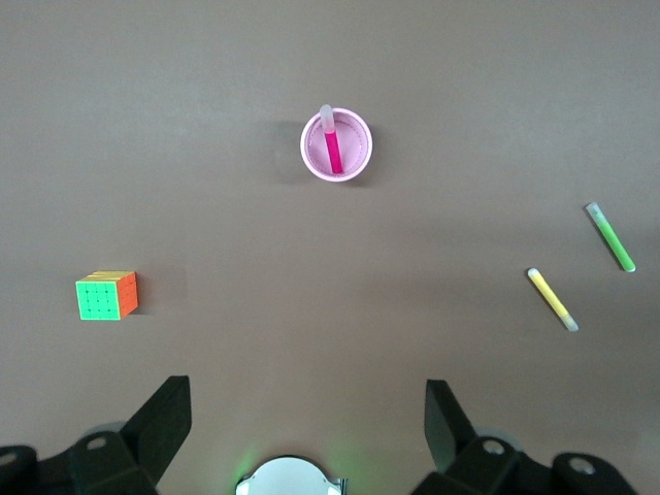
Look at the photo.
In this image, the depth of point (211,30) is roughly 55.9 cm.
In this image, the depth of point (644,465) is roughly 71.9 cm.
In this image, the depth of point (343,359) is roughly 66.9 cm.
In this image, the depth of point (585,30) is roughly 56.1 cm.
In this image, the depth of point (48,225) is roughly 61.6 cm.
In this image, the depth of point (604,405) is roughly 69.2 cm.
